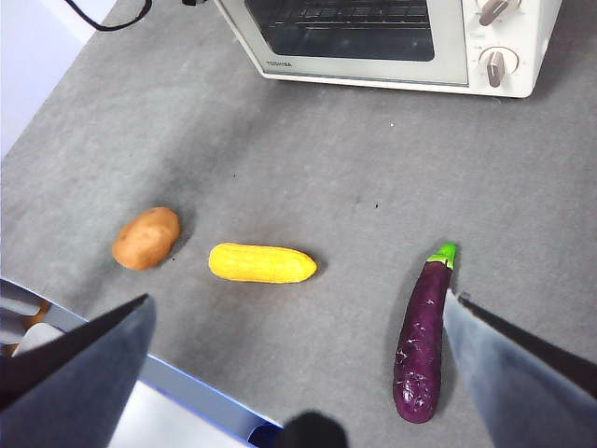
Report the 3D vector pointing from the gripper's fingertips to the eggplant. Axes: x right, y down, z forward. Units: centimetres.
(9.4, 9.3, 23.7)

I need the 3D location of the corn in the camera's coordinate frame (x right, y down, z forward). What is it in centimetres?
(-7.9, 4.4, 47.3)

